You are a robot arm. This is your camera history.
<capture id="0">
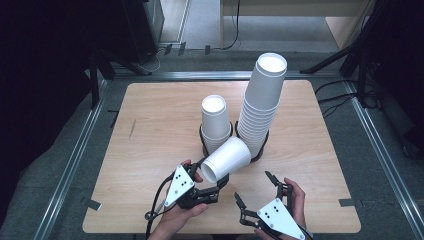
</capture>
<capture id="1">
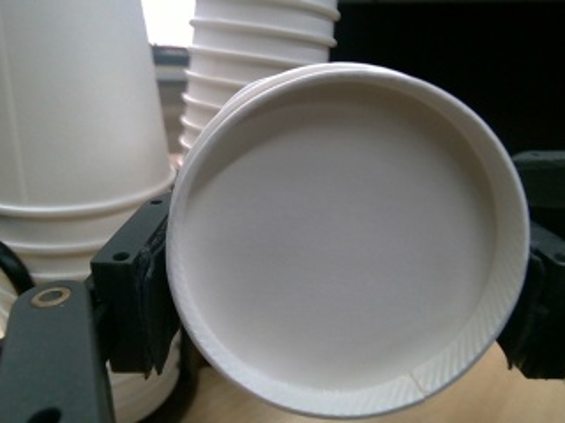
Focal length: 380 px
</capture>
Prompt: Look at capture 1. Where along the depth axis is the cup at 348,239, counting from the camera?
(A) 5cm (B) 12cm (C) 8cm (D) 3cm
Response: (C) 8cm

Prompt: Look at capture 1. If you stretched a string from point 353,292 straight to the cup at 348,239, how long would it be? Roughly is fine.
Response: 1cm.

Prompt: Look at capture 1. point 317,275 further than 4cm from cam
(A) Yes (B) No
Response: (A) Yes

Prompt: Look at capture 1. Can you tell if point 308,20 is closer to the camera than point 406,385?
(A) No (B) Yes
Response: (A) No

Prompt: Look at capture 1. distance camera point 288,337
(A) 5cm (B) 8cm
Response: (B) 8cm

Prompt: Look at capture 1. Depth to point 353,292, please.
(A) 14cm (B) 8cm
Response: (B) 8cm

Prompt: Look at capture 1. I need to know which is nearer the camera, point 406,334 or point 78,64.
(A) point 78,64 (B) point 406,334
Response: (B) point 406,334

